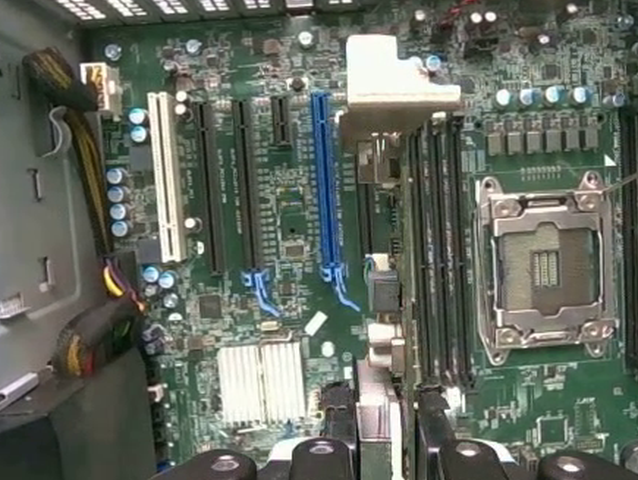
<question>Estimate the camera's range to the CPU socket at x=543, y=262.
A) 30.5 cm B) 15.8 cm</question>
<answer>A) 30.5 cm</answer>
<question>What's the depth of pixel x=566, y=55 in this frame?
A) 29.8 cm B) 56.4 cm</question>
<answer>A) 29.8 cm</answer>
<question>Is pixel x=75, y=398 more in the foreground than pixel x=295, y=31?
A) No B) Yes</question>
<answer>B) Yes</answer>
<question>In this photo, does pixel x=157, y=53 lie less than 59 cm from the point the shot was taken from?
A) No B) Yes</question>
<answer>B) Yes</answer>
